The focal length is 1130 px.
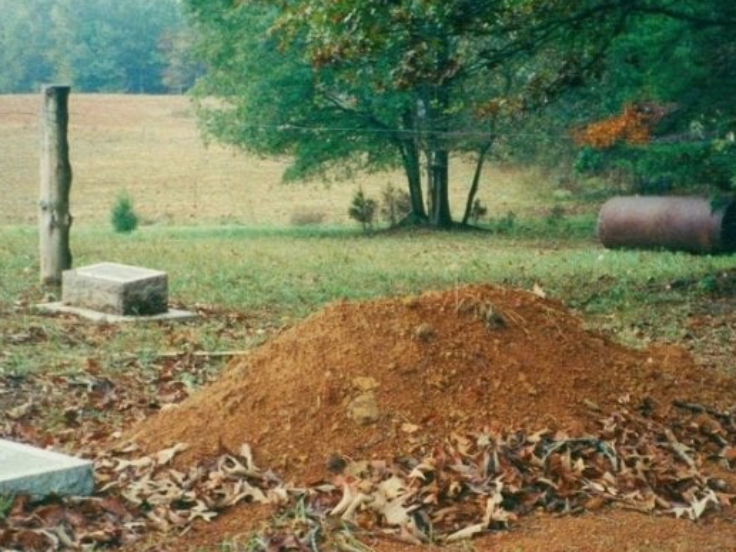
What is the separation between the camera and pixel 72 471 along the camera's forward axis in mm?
4947

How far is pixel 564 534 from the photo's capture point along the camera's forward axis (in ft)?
15.6

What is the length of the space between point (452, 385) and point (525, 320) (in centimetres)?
86

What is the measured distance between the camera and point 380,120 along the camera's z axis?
26458 millimetres

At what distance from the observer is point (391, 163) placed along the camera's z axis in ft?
89.9

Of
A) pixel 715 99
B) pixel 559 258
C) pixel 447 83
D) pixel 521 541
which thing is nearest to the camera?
pixel 521 541

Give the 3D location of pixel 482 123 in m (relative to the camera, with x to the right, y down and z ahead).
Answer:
(2.60, -3.46, 25.62)

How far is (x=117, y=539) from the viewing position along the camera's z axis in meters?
4.61

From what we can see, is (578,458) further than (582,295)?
No

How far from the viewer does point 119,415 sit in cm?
709

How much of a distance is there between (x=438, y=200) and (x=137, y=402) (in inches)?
779

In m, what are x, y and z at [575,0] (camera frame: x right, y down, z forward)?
(2.13, -2.82, 11.60)

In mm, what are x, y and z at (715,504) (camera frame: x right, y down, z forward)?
(1615, 1061, 5233)

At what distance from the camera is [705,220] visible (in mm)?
18512

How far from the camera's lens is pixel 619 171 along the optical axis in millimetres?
28648

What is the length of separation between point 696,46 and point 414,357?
31.1 ft

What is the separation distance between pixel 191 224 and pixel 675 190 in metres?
11.5

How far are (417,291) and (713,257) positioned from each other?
22.8ft

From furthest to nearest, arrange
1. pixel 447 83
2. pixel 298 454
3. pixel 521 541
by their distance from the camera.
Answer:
pixel 447 83 → pixel 298 454 → pixel 521 541

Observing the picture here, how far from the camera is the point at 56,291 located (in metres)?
12.2

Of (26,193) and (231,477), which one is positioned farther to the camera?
(26,193)

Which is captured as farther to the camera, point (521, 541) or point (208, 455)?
point (208, 455)

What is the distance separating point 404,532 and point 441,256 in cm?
1436
